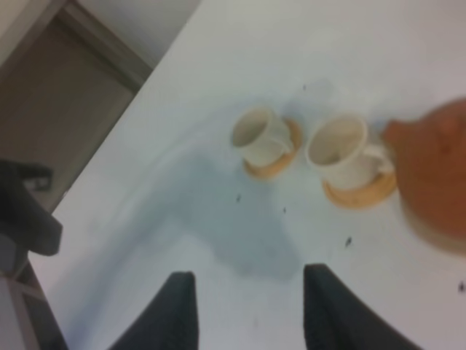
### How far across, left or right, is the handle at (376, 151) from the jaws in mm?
right: 110

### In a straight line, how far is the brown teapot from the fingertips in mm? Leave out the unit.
194

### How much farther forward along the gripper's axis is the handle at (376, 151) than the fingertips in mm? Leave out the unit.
213

